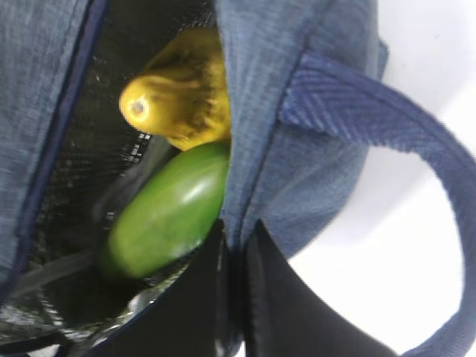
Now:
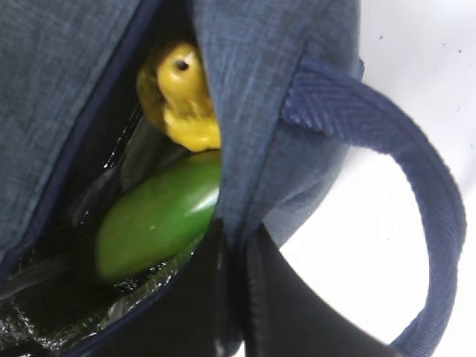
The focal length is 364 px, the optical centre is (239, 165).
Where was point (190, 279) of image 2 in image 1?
on the gripper
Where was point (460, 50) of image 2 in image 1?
out of view
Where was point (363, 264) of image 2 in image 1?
out of view
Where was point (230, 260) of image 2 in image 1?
on the gripper
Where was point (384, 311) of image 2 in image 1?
out of view
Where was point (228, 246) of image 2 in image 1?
on the gripper
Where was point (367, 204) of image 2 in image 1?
out of view
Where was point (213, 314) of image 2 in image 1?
on the gripper
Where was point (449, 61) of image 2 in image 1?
out of view
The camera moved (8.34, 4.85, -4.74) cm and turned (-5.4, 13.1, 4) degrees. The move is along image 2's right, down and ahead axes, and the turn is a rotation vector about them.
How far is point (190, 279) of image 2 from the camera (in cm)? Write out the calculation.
In image 1: it moves with the camera, so can't triangulate
Estimated depth ≈ 8.2 cm
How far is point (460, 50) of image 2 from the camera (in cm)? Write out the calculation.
In image 1: out of view, so can't triangulate
Estimated depth ≈ 24.1 cm
